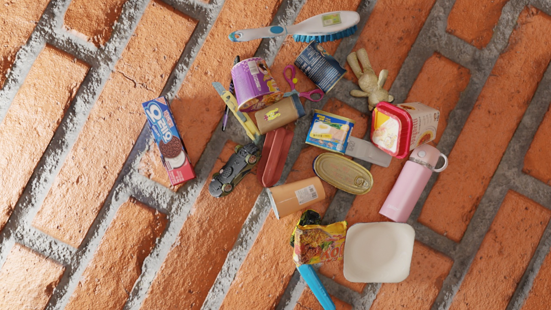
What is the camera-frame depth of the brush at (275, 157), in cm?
93.2
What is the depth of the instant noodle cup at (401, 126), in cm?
91.5
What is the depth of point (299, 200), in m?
0.893
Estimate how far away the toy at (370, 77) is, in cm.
95.4
